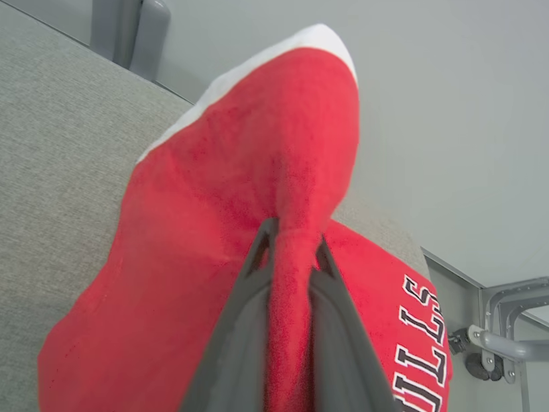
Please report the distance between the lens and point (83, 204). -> 20.7 cm
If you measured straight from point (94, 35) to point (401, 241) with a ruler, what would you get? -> 54.5 cm
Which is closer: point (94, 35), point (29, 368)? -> point (29, 368)
